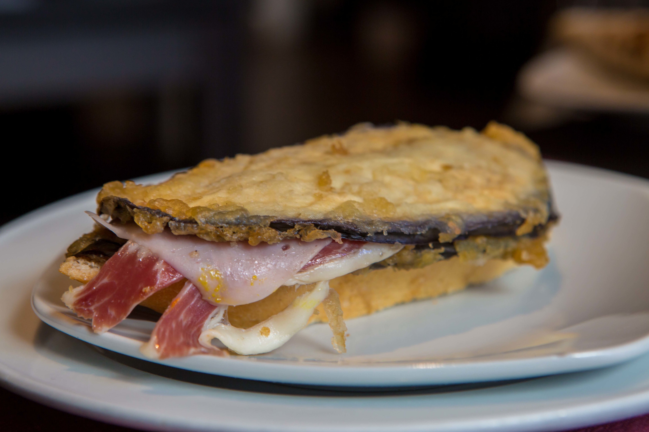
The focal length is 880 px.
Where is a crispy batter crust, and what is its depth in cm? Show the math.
Position in the image: (354, 191)
Opposite edges: (100, 203), (545, 178)
Span in the image = sqrt((545 - 100)^2 + (203 - 178)^2) = 446 px
Actual span ≈ 11.9 cm
Distance = focal length * actual span / span in the image = 880 * 11.9 / 446 = 23.5 cm
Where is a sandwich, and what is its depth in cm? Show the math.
Position in the image: (309, 235)
Opposite edges: (63, 297), (546, 188)
Span in the image = sqrt((546 - 63)^2 + (297 - 188)^2) = 495 px
Actual span ≈ 12.5 cm
Distance = focal length * actual span / span in the image = 880 * 12.5 / 495 = 22.2 cm
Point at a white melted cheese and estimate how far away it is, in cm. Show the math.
Position in the image: (269, 327)
Opposite edges: (205, 346), (328, 292)
Span in the image = sqrt((328 - 205)^2 + (346 - 292)^2) = 134 px
Actual span ≈ 3.2 cm
Distance = focal length * actual span / span in the image = 880 * 3.2 / 134 = 21.0 cm
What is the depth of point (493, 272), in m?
0.267
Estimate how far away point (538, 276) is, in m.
0.268
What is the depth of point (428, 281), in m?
0.252
